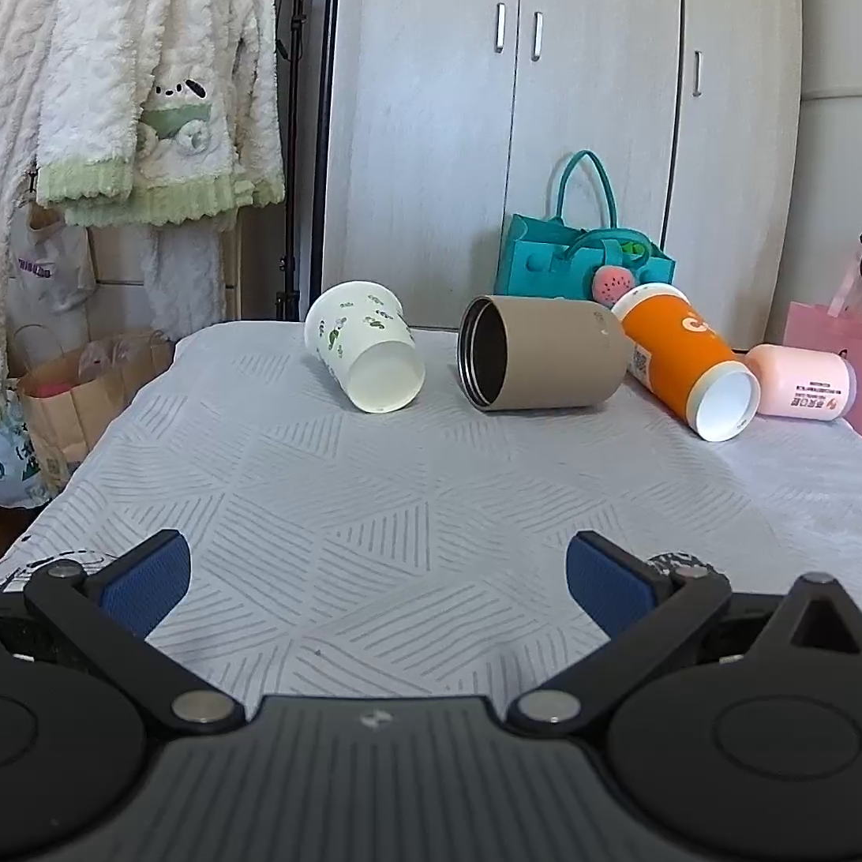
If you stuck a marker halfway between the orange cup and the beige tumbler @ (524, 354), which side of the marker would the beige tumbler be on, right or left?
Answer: left
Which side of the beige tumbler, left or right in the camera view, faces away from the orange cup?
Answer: left
